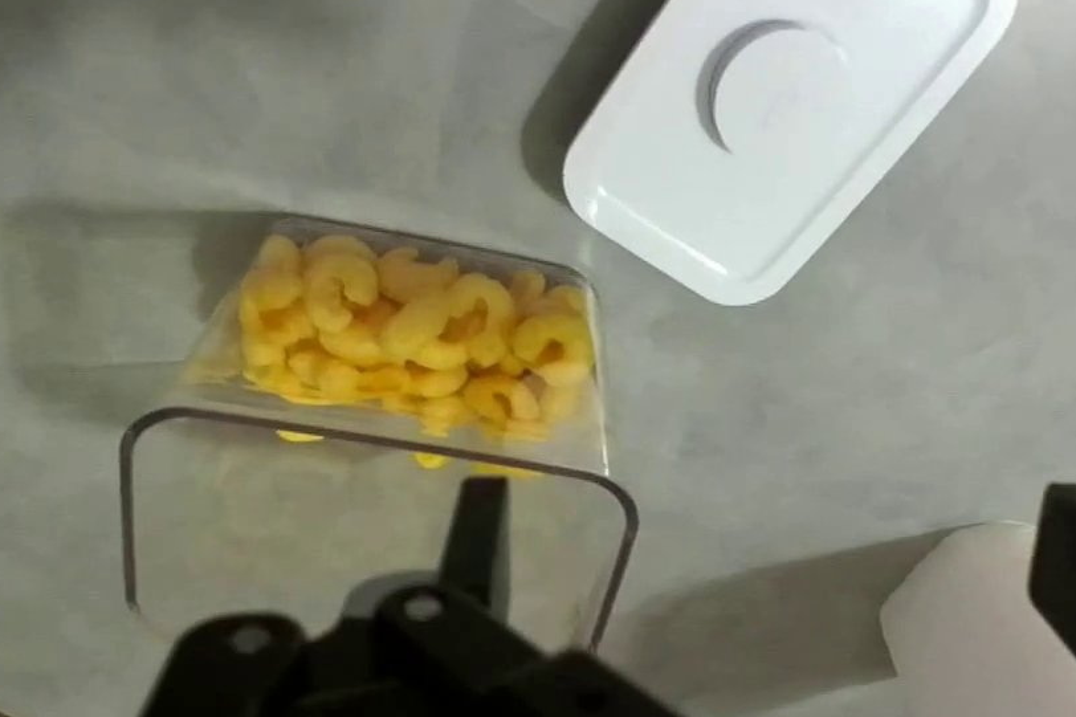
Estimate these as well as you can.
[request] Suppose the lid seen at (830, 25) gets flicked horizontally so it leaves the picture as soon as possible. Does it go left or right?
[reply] Right.
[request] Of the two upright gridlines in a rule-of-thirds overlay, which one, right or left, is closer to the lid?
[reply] Right.
